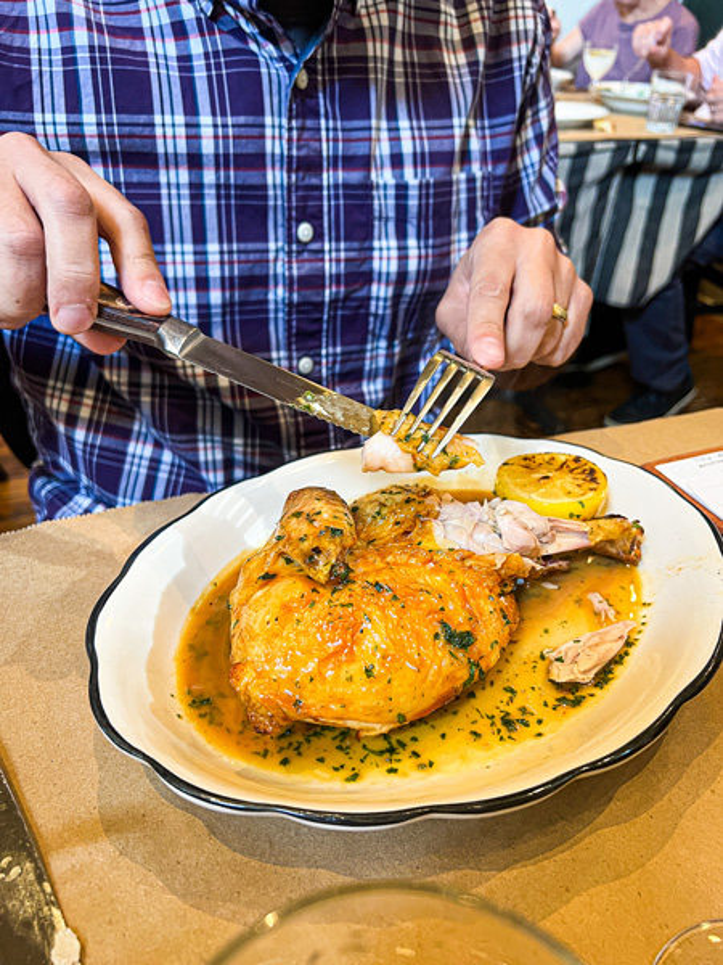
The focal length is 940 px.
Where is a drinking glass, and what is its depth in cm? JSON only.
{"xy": [667, 100], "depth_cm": 128.3}
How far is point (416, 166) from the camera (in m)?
0.699
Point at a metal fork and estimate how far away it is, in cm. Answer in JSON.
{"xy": [457, 393], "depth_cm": 50.2}
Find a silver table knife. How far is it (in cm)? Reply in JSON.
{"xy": [232, 364], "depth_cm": 48.6}
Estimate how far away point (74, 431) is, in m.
0.688
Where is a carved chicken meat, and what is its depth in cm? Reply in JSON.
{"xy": [388, 602], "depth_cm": 45.9}
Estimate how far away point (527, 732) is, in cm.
44.2
